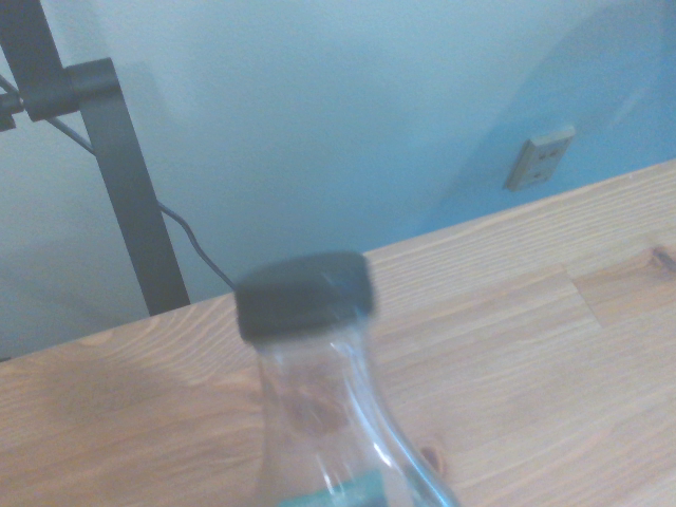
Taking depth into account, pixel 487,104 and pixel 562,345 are 528 mm apart.
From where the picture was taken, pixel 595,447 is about 318 mm away.
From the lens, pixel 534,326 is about 350 mm away.
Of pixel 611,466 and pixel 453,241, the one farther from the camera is pixel 453,241.
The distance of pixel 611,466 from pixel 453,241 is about 142 mm.
